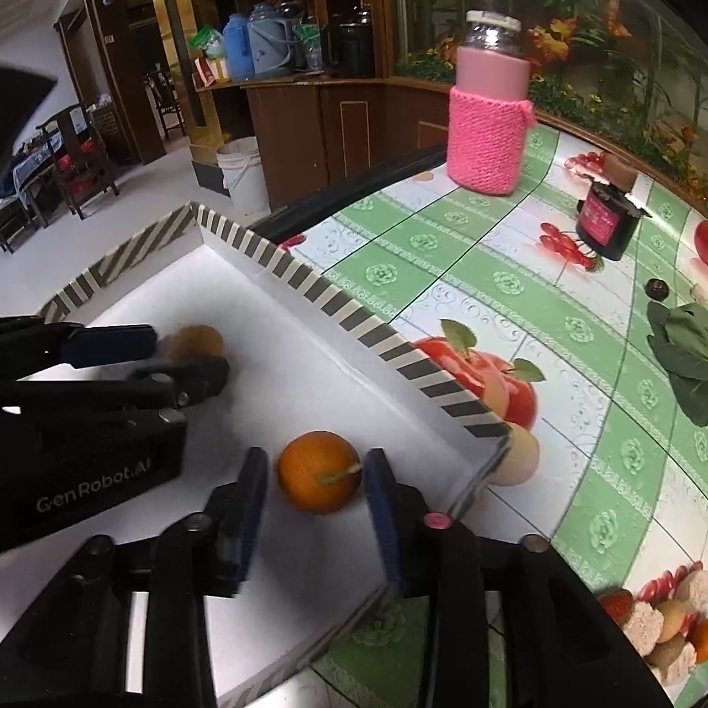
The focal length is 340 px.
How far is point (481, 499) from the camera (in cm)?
12.8
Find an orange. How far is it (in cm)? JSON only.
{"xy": [315, 464], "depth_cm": 11.0}
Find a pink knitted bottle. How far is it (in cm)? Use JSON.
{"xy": [490, 110], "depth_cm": 19.3}
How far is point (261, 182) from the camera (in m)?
1.567
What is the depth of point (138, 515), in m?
0.129
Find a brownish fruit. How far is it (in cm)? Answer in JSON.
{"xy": [192, 342], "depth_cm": 15.1}
